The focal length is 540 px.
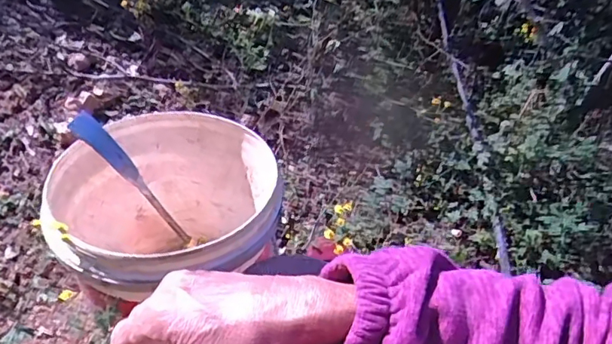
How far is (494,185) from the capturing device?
3.110ft

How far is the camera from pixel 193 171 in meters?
0.764

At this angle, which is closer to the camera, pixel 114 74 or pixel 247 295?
pixel 247 295

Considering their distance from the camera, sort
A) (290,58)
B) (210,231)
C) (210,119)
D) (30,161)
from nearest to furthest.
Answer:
(210,119)
(210,231)
(30,161)
(290,58)

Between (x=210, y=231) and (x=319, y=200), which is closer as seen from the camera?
(x=210, y=231)

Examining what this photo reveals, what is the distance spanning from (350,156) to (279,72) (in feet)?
0.745

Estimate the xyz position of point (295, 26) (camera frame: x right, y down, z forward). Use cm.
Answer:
(-2.2, -29.6, 109.0)

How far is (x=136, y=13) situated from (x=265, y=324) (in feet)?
3.422

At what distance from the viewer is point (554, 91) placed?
88.9 centimetres

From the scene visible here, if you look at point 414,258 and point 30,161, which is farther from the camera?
point 30,161

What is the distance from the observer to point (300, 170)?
103.6cm

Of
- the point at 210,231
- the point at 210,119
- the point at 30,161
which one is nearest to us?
the point at 210,119

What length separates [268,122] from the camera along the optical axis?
3.514ft

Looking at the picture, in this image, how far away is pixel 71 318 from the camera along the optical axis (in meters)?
0.748

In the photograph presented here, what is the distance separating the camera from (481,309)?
330mm

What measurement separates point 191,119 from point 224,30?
1.591 feet

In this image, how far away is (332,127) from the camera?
114.3 cm

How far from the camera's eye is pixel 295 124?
3.592 ft

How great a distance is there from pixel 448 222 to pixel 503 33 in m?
0.725

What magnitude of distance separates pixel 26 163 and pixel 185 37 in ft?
1.491

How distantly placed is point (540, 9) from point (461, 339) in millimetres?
1310

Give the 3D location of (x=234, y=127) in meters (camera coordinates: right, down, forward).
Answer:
(-0.096, -0.059, 0.716)

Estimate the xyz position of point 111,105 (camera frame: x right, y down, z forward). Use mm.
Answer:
(-382, -130, 1057)
